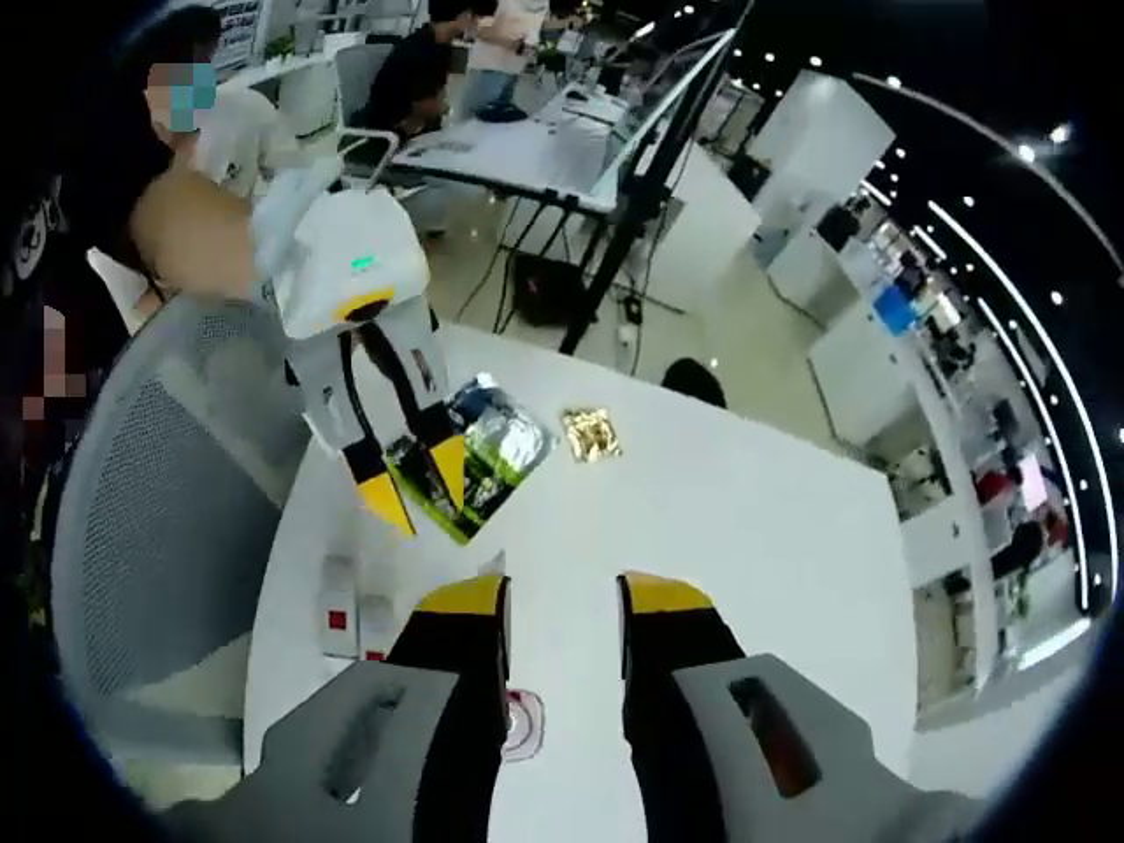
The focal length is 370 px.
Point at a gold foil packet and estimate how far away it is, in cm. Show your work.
Pixel: (590, 434)
Opposite edges: (586, 407), (597, 461)
Apparent size = sqrt((597 - 586)^2 + (461 - 407)^2) = 55 px
True size ≈ 6.7 cm
Depth = focal length * true size / apparent size = 370 * 6.7 / 55 = 45.1 cm
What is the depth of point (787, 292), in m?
2.952
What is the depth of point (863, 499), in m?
0.601
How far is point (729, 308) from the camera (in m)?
2.445
